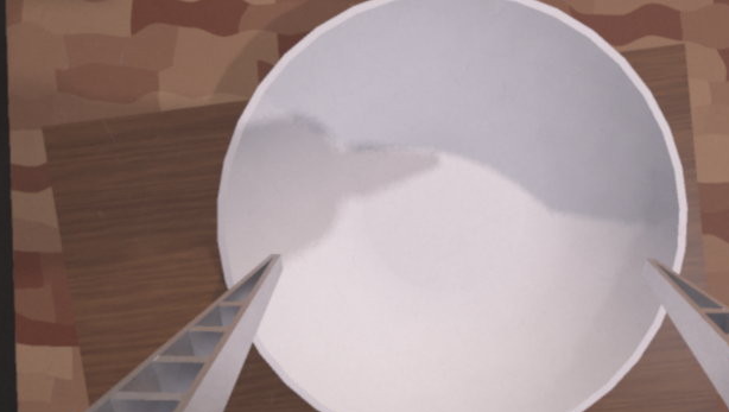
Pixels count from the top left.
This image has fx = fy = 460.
What's the depth of the bowl at (452, 216) in this frame? Round it. -> around 22 cm
The bowl at (452, 216) is how far from point (108, 291)? Round it. -> around 18 cm
Pick the nearer of point (16, 207) and point (540, 267). -> point (540, 267)
please estimate depth for point (108, 291)
Round it. -> around 25 cm
At what distance from the camera does point (140, 322) appear? Round it. -> around 25 cm
Point (461, 333) — depth? Round it. -> around 22 cm
Need depth of point (404, 354) from the camera. Round it. -> around 22 cm
Compute the depth of point (211, 206) in camera coordinates. Round it. -> around 24 cm
